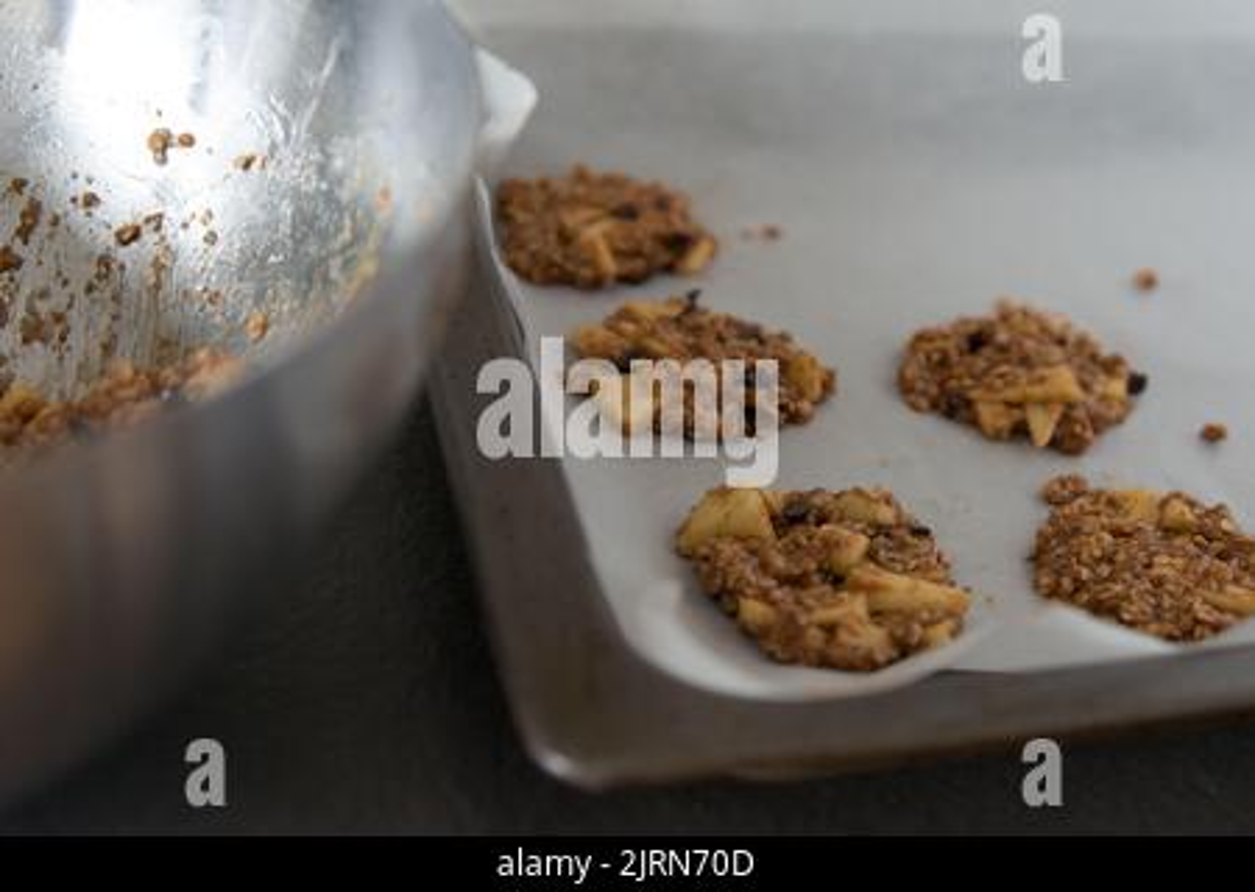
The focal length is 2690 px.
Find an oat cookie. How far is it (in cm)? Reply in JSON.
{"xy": [824, 575], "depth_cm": 65.8}
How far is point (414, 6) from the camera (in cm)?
57.4
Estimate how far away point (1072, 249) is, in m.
0.834
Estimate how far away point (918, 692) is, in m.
0.598
